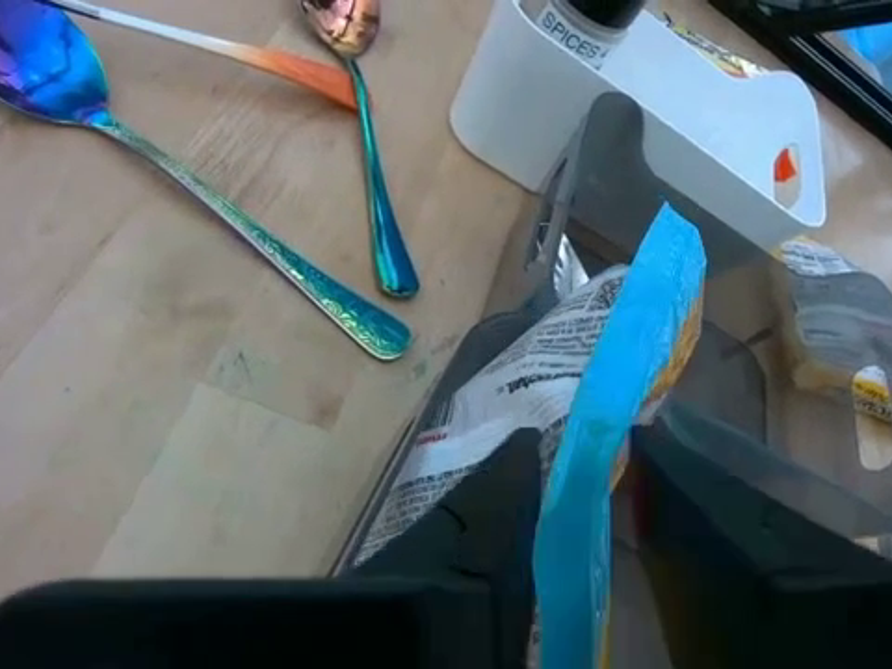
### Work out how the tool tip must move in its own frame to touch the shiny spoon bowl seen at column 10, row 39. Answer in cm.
left 17.7 cm, up 8.1 cm, forward 11.7 cm

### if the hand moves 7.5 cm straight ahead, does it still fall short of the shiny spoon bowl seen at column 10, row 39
yes

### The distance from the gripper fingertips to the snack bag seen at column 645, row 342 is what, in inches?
0.9 in

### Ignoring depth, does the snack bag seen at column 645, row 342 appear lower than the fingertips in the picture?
no

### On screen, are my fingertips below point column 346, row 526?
no

